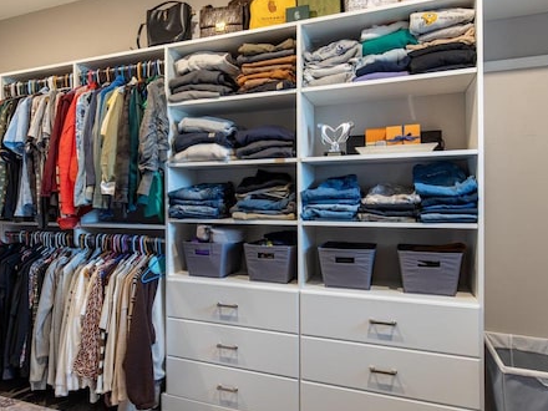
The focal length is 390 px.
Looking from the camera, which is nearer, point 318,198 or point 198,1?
point 318,198

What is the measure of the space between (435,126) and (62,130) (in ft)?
6.60

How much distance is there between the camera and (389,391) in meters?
1.81

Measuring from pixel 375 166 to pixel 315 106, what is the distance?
47 cm

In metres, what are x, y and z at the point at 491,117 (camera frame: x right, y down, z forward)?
(1.05, -0.43, 2.06)

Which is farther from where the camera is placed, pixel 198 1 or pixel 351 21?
pixel 198 1

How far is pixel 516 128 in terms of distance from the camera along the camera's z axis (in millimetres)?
2047

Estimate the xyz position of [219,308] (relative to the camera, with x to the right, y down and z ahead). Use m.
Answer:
(-0.29, 0.53, 2.02)

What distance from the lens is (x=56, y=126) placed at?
6.86 ft

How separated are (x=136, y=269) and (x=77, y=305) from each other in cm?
38

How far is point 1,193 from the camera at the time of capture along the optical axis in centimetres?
218

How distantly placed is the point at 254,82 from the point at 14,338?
1998mm

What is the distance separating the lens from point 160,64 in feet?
7.23

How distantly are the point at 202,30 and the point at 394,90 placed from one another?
3.59 ft

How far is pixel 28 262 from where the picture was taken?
7.25ft

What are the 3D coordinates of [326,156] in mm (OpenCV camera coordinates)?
(248, -240, 1945)

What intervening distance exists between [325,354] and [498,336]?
0.85 metres

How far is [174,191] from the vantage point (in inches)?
83.0

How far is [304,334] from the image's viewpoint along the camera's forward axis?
6.23ft

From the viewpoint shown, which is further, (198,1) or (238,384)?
(198,1)

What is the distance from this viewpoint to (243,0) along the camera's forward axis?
7.22 feet
